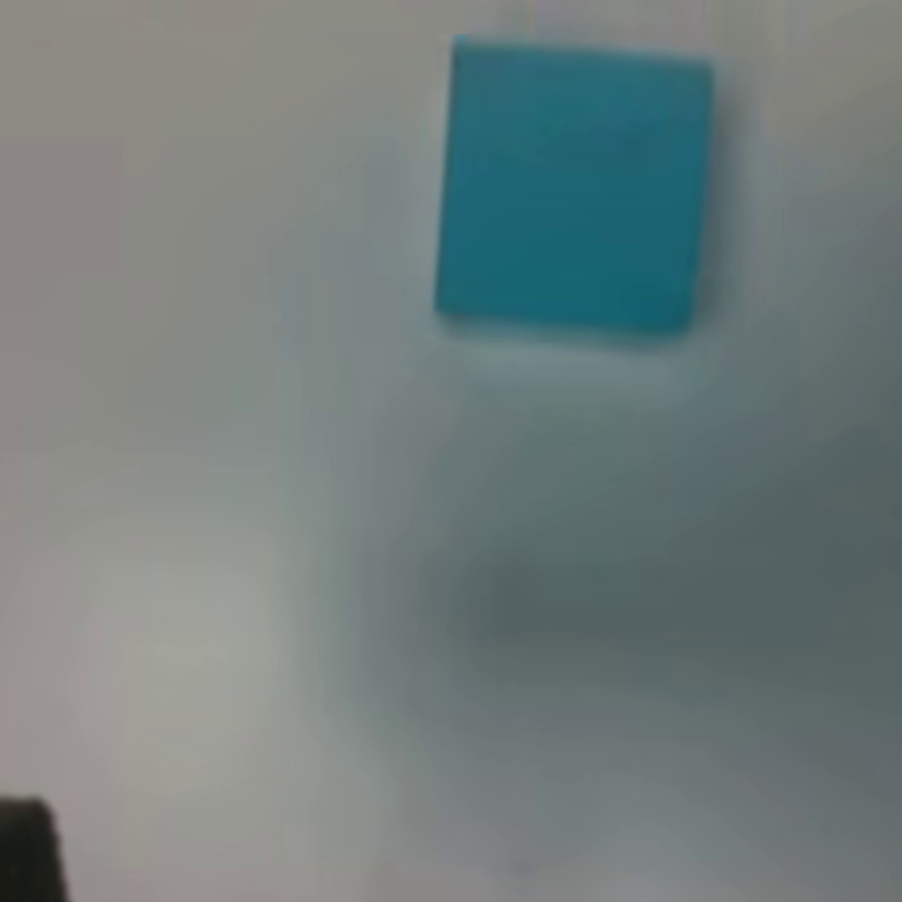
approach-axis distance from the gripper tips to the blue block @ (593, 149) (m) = 0.115
